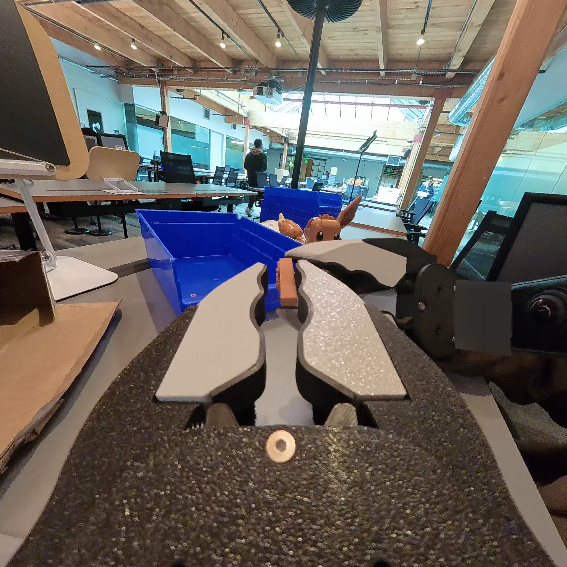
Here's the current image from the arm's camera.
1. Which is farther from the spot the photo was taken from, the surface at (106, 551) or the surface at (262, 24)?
The surface at (262, 24)
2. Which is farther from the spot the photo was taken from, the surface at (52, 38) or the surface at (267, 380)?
The surface at (52, 38)
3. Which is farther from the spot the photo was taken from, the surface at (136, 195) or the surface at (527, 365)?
The surface at (136, 195)
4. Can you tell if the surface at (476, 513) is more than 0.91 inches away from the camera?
Yep
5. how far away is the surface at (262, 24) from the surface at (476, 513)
Approx. 245.1 inches
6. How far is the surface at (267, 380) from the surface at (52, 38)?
Approx. 327.3 inches
